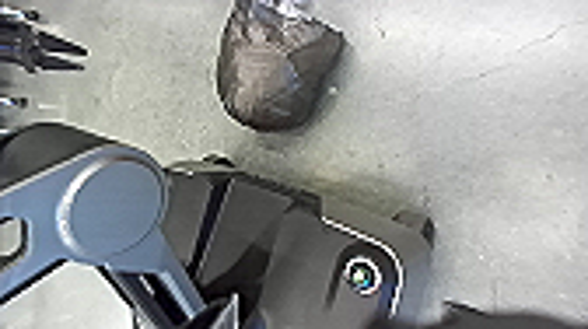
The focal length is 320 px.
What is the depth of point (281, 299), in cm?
55.7
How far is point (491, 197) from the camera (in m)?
0.64
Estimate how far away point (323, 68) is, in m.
0.75
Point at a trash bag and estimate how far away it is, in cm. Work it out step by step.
Location: (281, 47)
Endpoints: (221, 41), (320, 87)
Apparent size = √((320 − 221)² + (87 − 41)²) = 109 px
True size ≈ 25.3 cm
Distance from the camera = focal length × true size ÷ apparent size = 320 × 25.3 ÷ 109 = 74.3 cm
